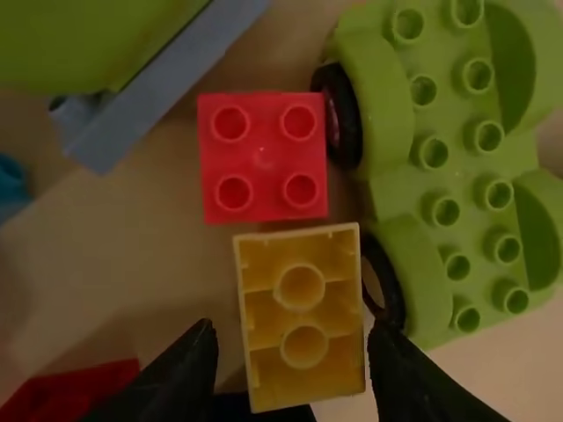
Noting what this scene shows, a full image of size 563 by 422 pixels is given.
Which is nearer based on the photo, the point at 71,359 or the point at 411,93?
the point at 411,93

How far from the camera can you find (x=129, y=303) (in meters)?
0.10

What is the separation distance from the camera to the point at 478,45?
92 mm

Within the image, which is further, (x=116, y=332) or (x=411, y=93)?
(x=116, y=332)

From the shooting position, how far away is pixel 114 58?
5.7 centimetres

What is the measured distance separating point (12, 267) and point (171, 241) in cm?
4.5

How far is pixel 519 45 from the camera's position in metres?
0.09

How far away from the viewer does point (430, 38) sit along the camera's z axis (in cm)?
9.0

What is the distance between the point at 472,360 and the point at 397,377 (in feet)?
0.24

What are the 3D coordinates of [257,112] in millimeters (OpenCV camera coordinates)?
(-8, -25, 83)

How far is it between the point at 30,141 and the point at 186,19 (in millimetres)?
59

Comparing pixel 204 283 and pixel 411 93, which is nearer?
pixel 411 93

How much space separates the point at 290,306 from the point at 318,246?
0.056ft

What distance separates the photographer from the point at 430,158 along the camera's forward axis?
9.3cm

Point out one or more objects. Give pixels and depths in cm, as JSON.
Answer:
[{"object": "yellow block", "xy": [302, 347], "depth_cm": 9.3}]

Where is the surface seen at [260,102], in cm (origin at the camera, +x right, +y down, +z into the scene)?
(-0.7, -2.7, 8.3)

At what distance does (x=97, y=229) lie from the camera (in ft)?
0.33

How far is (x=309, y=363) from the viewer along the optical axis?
3.61 inches
